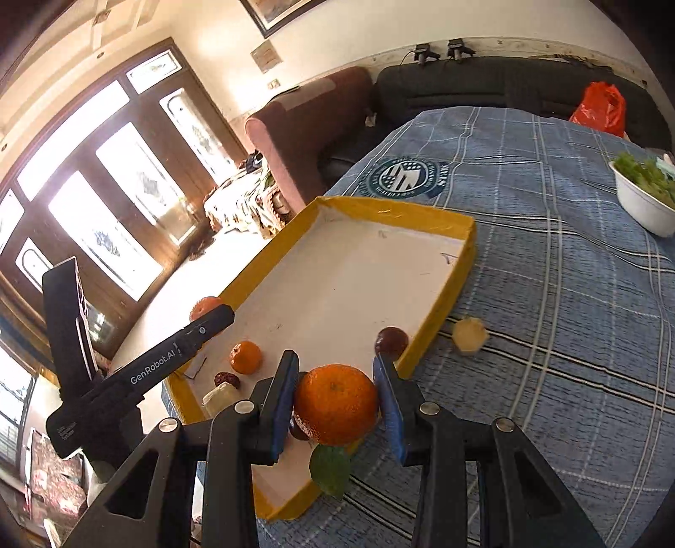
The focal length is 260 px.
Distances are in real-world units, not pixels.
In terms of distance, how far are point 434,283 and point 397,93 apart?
5.049ft

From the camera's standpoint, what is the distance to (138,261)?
2344mm

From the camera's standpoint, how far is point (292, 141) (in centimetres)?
119.3

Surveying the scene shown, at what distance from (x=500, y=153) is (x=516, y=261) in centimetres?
25.0

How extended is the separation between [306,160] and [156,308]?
7.365 ft

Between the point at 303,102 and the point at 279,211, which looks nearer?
the point at 303,102

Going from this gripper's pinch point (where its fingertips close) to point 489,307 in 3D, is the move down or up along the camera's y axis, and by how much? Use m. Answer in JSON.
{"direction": "up", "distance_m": 0.022}

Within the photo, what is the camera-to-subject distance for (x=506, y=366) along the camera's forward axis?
0.544 ft

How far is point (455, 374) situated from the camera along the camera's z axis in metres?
0.183

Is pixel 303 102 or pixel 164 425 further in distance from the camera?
pixel 303 102

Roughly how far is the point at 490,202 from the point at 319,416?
317mm

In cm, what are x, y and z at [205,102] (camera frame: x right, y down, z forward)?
(-159.2, -233.9, 228.3)

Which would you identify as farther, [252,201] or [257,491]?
[252,201]

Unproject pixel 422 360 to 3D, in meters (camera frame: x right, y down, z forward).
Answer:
(0.074, 0.058, 0.202)

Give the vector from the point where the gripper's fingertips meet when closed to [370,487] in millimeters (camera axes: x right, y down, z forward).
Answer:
(26, 110, 23)

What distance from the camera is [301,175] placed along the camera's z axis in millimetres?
1336

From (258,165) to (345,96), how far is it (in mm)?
1146

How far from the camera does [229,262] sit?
6.936ft

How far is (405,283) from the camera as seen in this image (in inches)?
10.10

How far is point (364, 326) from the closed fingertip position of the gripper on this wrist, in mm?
118

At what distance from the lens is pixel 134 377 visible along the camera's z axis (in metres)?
0.103

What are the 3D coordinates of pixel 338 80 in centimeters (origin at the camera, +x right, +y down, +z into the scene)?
(3.1, -131.4, 122.4)

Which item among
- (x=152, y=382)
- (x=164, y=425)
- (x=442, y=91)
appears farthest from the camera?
(x=442, y=91)

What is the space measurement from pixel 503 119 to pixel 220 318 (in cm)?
66.2

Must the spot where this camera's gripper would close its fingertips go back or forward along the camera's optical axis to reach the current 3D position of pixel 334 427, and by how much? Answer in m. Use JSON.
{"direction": "back", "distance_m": 0.039}

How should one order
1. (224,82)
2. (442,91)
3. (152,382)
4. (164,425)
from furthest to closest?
(224,82)
(442,91)
(152,382)
(164,425)

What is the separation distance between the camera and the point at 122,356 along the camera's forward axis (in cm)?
211.5
